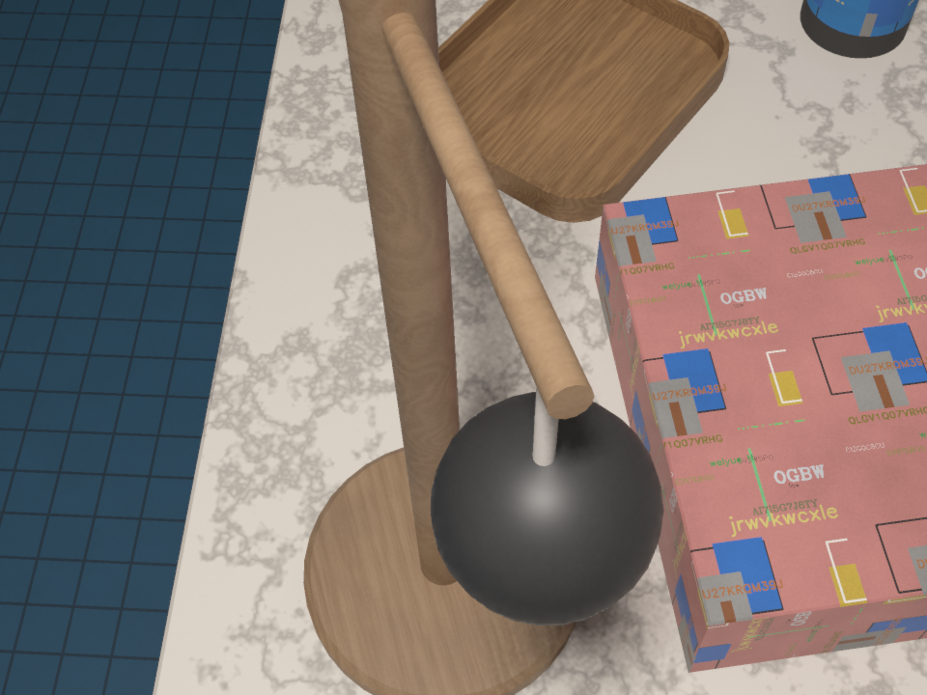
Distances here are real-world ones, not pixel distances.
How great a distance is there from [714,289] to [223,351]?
21.1 centimetres

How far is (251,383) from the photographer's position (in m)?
0.530

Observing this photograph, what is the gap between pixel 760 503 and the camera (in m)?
0.437

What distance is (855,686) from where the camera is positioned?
0.456 m

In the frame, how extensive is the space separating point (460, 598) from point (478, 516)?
0.274 m

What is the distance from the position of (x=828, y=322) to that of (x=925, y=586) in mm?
108

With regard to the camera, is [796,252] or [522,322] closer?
[522,322]

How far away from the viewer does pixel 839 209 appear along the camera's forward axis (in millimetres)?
504

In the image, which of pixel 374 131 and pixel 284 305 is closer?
pixel 374 131

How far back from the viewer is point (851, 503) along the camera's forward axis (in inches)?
17.15

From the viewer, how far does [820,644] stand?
0.451m

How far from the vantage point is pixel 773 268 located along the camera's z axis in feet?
1.605

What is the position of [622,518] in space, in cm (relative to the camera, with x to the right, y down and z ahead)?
(2.5, 2.7, 19.6)

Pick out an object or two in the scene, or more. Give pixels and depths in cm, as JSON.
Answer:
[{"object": "ball", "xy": [547, 514], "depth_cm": 19.3}]

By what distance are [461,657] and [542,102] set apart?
0.929 ft

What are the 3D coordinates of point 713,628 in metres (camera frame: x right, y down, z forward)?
(0.084, 0.095, 0.418)

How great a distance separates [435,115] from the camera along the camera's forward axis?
0.203 metres
